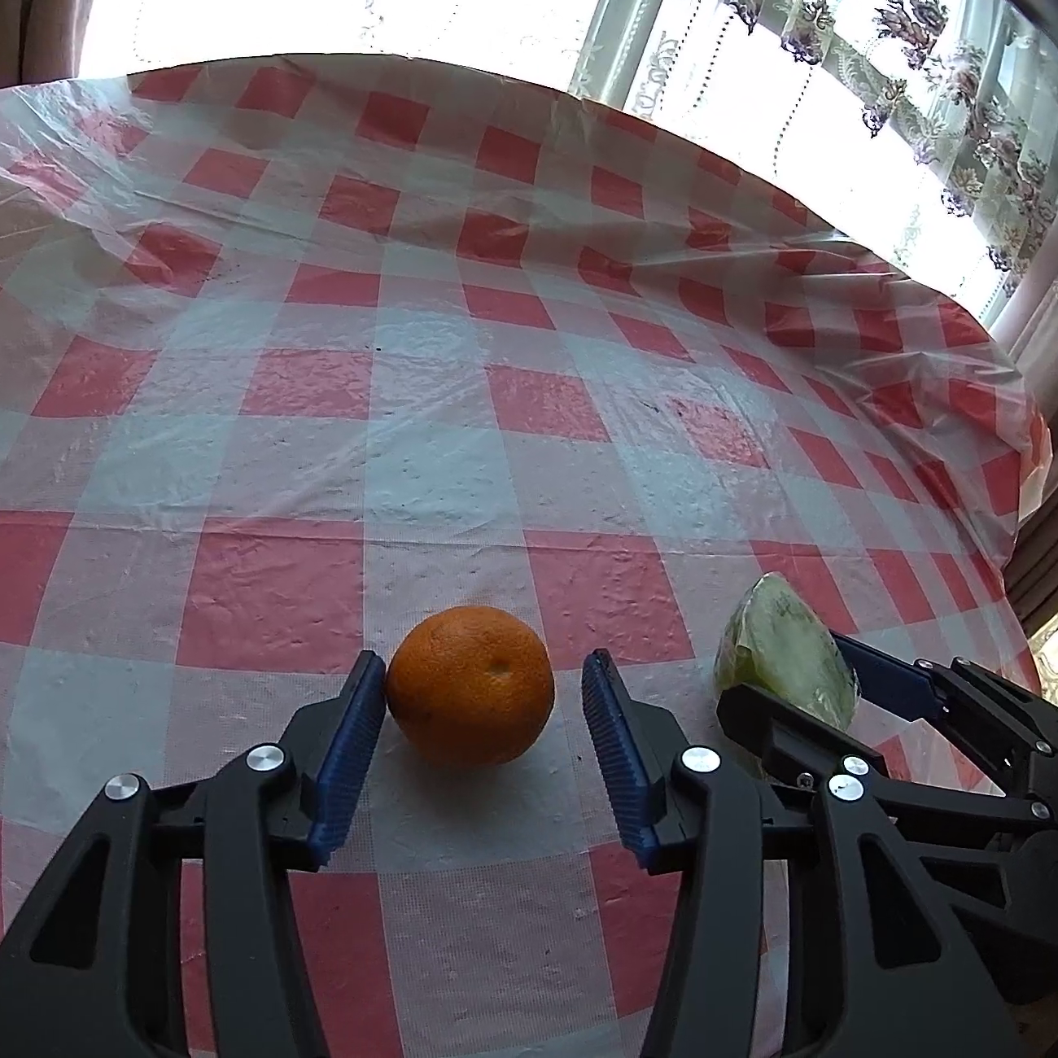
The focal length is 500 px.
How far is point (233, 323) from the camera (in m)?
0.229
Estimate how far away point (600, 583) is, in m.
0.176
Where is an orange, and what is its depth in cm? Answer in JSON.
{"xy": [471, 686], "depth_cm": 10.6}
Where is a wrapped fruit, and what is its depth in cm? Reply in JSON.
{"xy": [784, 656], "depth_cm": 13.0}
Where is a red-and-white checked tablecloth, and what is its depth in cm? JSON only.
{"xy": [353, 424], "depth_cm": 19.8}
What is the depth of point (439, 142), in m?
0.341
